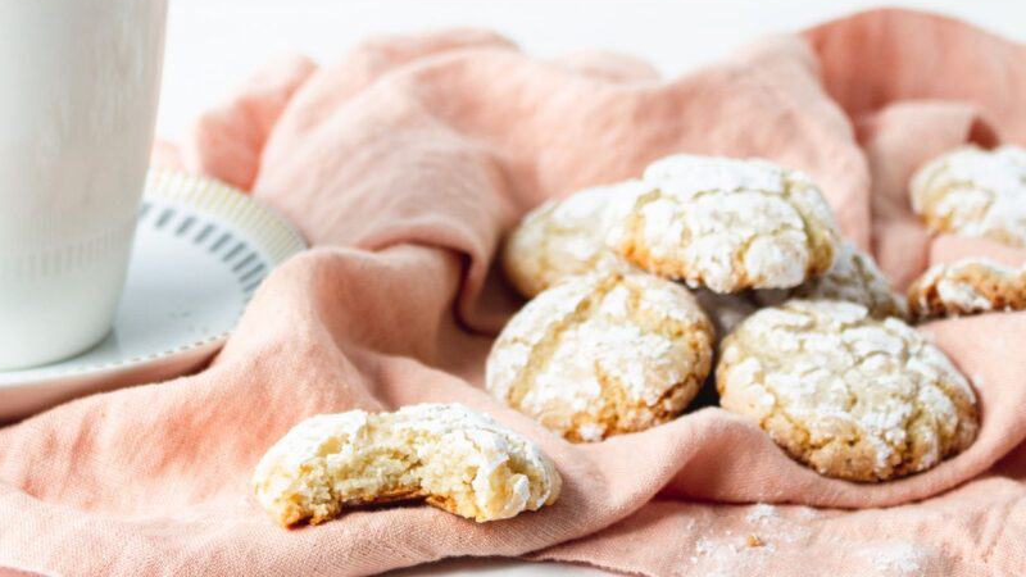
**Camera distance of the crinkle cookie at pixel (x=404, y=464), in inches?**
20.7 inches

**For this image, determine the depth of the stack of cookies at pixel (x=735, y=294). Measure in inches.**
23.5 inches

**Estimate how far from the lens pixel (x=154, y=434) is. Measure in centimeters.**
55.8 centimeters

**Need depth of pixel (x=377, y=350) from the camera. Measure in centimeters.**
61.2 centimeters

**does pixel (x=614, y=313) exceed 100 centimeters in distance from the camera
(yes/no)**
no

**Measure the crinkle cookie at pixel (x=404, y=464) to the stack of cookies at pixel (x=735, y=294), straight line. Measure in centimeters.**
11.0 centimeters

